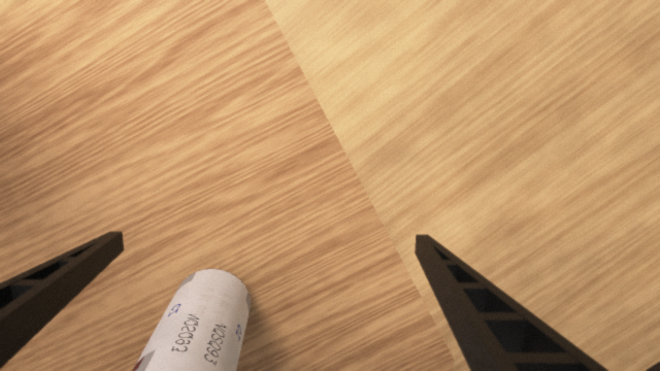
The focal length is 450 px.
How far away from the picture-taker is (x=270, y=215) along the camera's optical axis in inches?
12.22

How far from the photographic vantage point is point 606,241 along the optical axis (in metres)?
0.330

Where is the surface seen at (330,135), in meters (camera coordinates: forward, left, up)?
(0.297, 0.000, 0.033)

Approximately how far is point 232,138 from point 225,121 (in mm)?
12

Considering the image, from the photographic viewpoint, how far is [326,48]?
28.3cm

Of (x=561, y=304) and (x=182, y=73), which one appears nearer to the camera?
(x=182, y=73)

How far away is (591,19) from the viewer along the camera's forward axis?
0.940ft

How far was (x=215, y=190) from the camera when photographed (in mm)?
304

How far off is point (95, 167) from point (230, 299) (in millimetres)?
125

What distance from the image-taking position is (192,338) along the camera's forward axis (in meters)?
0.237

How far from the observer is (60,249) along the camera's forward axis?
0.309m

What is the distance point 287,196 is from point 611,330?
27.5 cm

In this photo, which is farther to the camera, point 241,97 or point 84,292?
point 84,292

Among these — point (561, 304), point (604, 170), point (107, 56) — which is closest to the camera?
point (107, 56)

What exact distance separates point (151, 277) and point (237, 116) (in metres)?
0.132

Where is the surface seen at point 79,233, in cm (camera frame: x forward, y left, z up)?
(30.7, 17.2, -3.3)

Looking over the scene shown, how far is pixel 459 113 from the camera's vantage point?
0.980 feet
